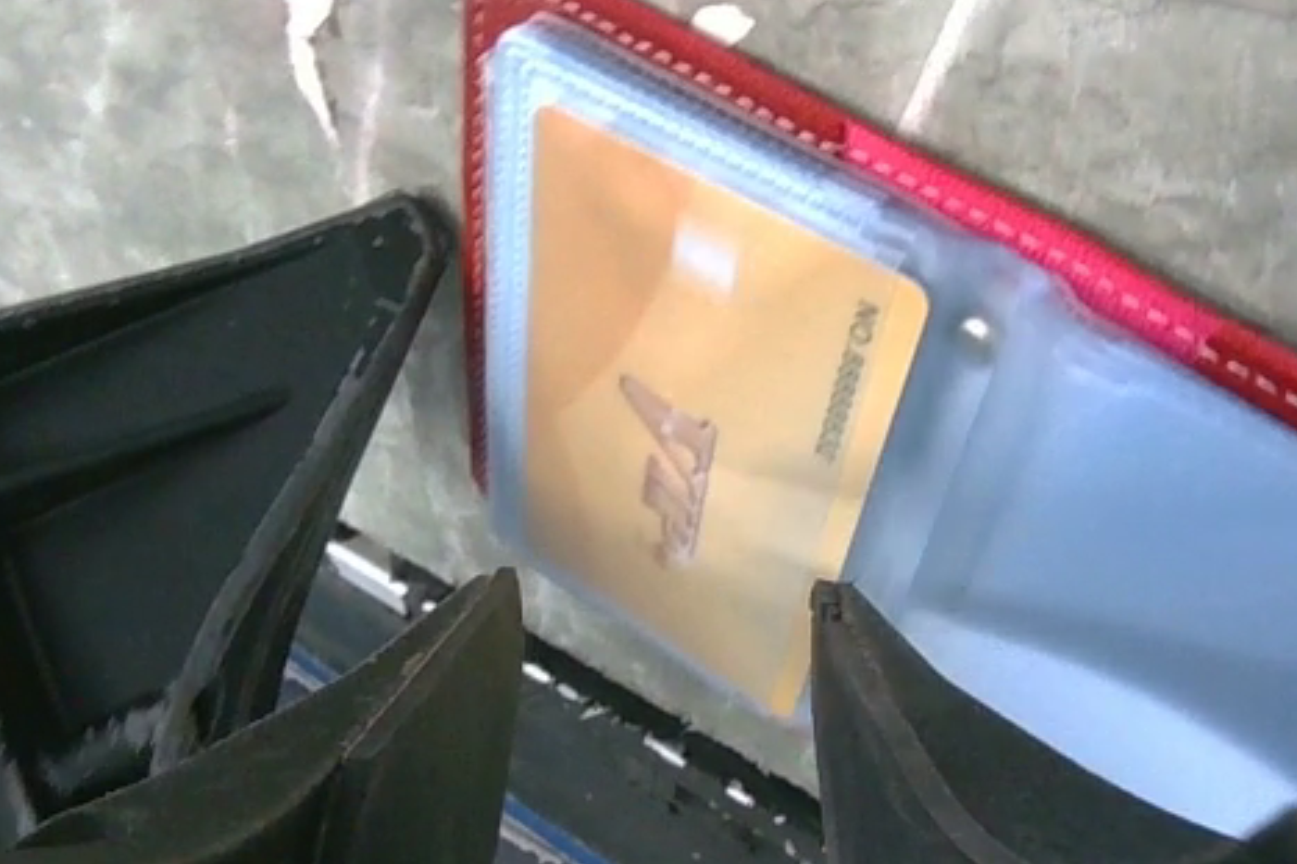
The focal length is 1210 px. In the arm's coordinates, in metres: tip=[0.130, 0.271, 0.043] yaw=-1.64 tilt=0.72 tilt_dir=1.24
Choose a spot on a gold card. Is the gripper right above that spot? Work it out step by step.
Gold card: pixel (720, 329)
Going straight down, the gripper lands at: (775, 501)
Error right in the picture ≈ -0.010 m
Error up in the picture ≈ 0.023 m
Picture right, in the arm's axes = (cos(yaw), sin(yaw)) = (cos(-1.64), sin(-1.64)) = (-0.069, -0.998)
Picture up, in the arm's axes = (-sin(yaw), cos(yaw)) = (0.998, -0.069)
Move = error right × picture right + error up × picture up = -0.010 × (-0.069, -0.998) + 0.023 × (0.998, -0.069) = (0.024, 0.008) m
Target = tip + move = (0.130, 0.271) + (0.024, 0.008) = (0.154, 0.279) m
Length of the move = √(0.024² + 0.008²) = 0.025 m
Lined up (within 0.02 m)? 0.025 ≥ 0.02, so no
